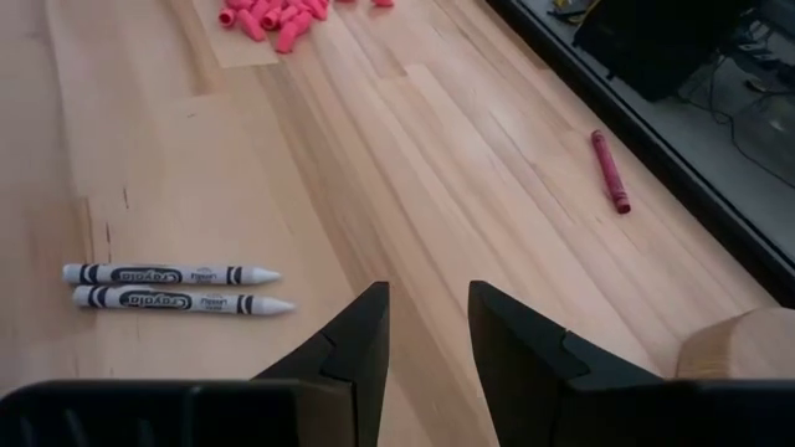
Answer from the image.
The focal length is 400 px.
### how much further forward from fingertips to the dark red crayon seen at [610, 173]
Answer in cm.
21

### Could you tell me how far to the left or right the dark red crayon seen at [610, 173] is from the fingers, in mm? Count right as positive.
154

